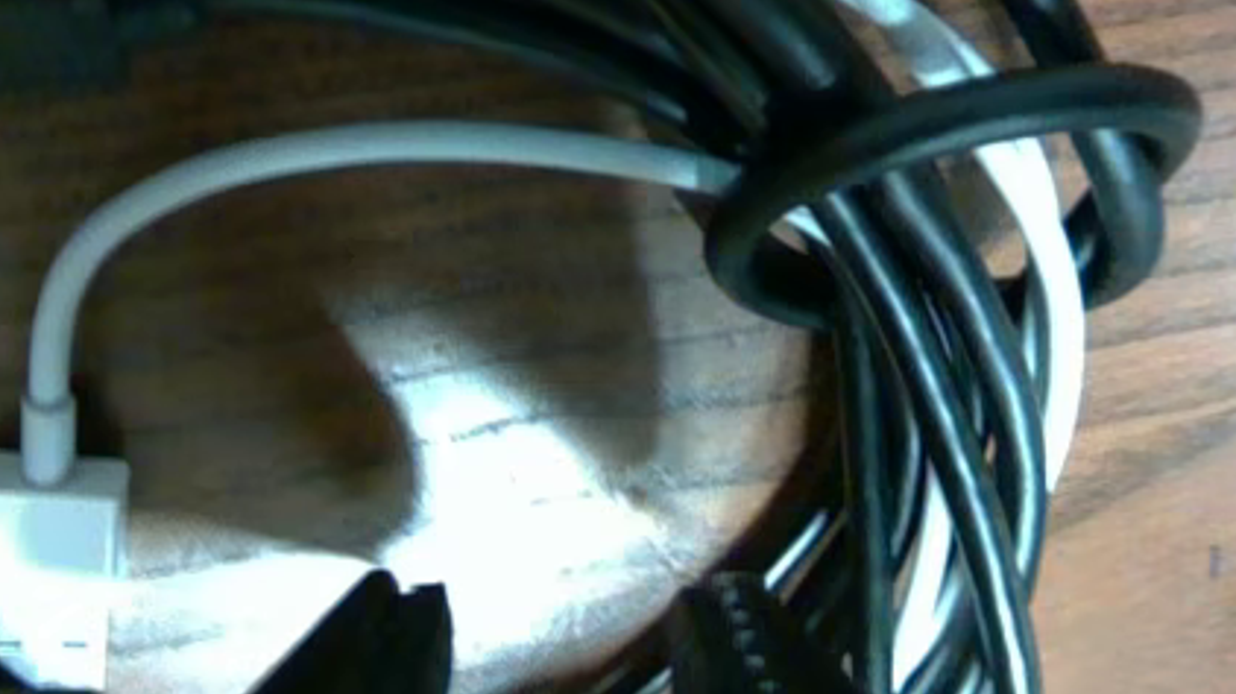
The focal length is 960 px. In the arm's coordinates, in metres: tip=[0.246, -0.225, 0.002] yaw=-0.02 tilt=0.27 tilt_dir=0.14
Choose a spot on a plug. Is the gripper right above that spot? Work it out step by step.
Plug: at (42, 528)
Spot straight below the gripper: (517, 541)
Gap right in the picture ~ -0.045 m
Gap up in the picture ~ 0.014 m
Picture right, in the arm's axes = (cos(yaw), sin(yaw)) = (cos(-0.02), sin(-0.02)) = (1.000, -0.020)
Picture up, in the arm's axes = (-sin(yaw), cos(yaw)) = (0.020, 1.000)
Move = gap right * picture right + gap up * picture up = -0.045 * (1.000, -0.020) + 0.014 * (0.020, 1.000) = (-0.045, 0.015) m
Target = tip + move = (0.246, -0.225) + (-0.045, 0.015) = (0.201, -0.210) m
Distance to move = sqrt((-0.045)**2 + 0.015**2) = 0.047 m
Lined up (within 0.02 m)? 0.047 >= 0.02, so no
